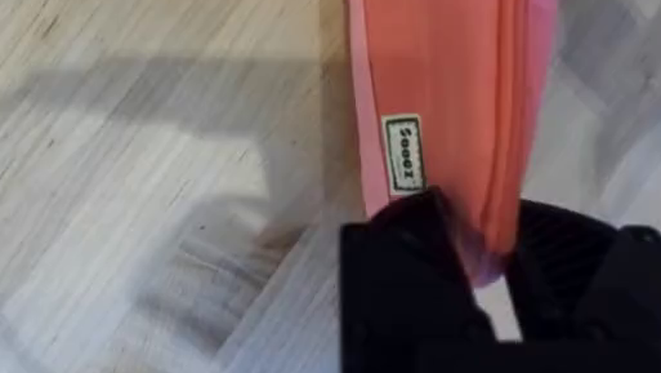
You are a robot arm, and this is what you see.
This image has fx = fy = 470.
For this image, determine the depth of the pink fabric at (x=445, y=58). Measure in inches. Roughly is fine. 7 in.
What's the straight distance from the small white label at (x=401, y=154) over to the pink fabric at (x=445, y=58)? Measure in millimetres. 45 mm.
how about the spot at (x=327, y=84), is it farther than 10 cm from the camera Yes.
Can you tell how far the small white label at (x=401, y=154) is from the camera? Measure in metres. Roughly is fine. 0.20 m.
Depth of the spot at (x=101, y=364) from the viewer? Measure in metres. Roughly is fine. 0.23 m.
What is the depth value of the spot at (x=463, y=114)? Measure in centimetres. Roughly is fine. 18 cm.
